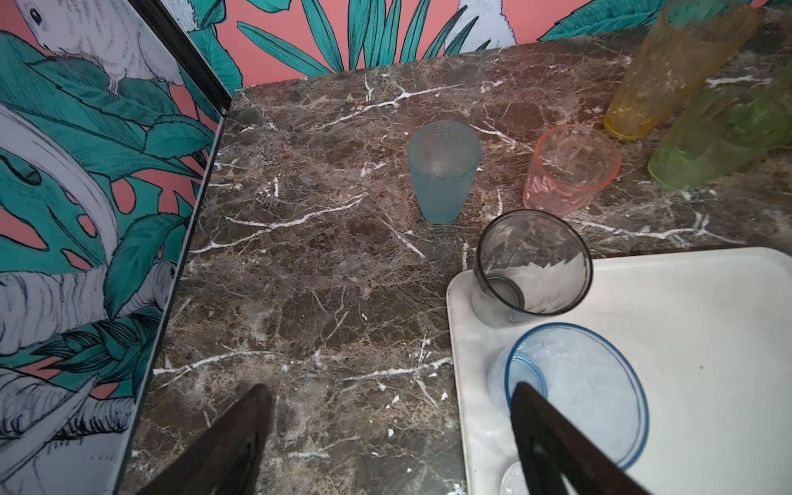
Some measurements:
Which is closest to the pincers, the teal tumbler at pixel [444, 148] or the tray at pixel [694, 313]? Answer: The teal tumbler.
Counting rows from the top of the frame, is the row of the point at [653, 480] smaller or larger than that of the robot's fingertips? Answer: Larger.
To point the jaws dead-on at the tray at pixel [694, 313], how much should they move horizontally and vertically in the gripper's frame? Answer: Right 340 mm / down 118 mm.
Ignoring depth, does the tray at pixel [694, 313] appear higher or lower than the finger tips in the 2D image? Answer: Higher.
